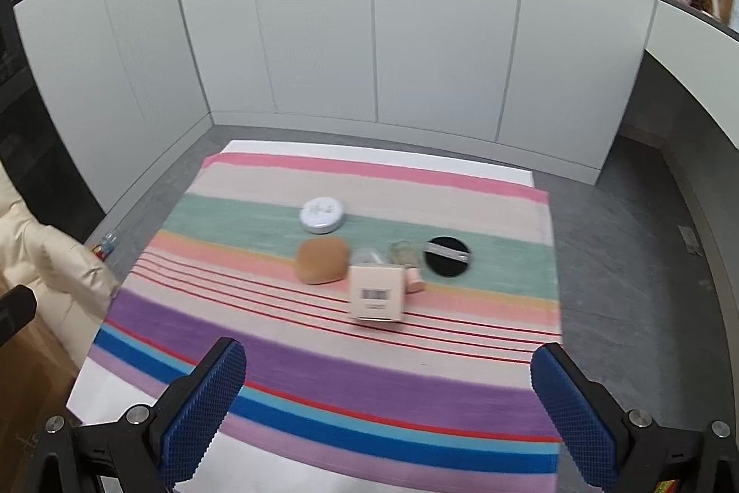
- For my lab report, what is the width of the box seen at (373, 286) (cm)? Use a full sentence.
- Measured across, the box seen at (373, 286) comes to 5.2 centimeters.
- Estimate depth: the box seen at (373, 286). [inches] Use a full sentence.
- The box seen at (373, 286) lies at roughly 12.7 inches from the camera.
